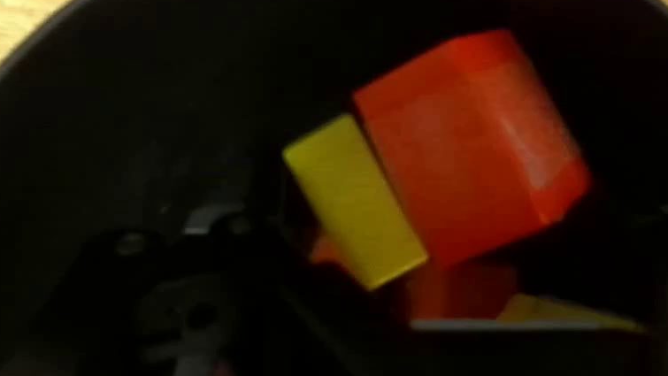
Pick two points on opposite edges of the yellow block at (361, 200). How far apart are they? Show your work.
Physical span ≈ 1.8 cm
Endpoints: (319, 223), (390, 185)
Span in the image = √((390 - 319)² + (223 - 185)²) = 81 px
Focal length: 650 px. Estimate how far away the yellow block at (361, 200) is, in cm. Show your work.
Depth = focal length · physical span / span in the image = 650 · 1.8 / 81 = 14.4 cm
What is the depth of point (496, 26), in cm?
13.9
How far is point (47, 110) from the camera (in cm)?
12.1
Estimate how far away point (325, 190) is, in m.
0.145
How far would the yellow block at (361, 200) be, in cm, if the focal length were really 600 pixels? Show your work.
Depth = focal length · physical span / span in the image = 600 · 1.8 / 81 = 13.3 cm
